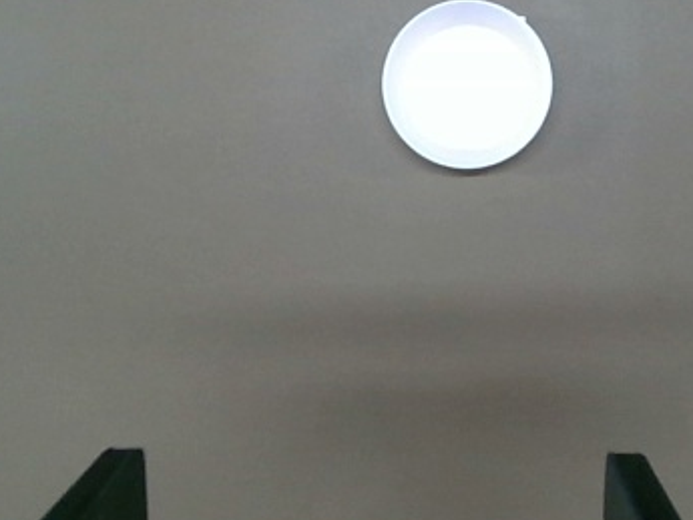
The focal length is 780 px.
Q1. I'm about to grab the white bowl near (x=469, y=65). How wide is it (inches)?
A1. 4.9 inches.

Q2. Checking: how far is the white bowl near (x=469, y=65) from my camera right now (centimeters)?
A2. 58.5 centimeters.

